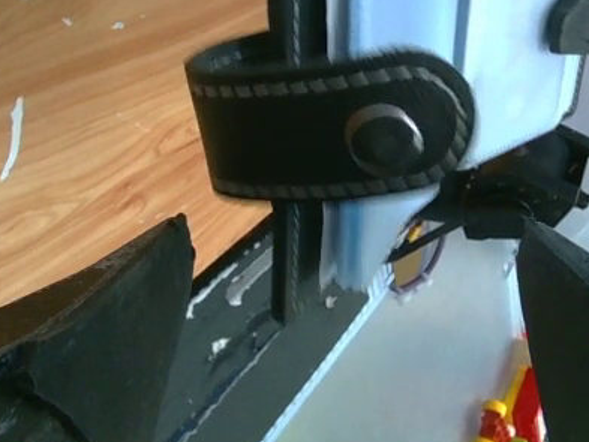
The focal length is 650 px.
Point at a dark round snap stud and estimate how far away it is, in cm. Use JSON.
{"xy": [382, 131], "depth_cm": 10.3}
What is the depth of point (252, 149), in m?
0.107
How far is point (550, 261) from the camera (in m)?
0.123
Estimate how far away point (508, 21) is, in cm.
17.8
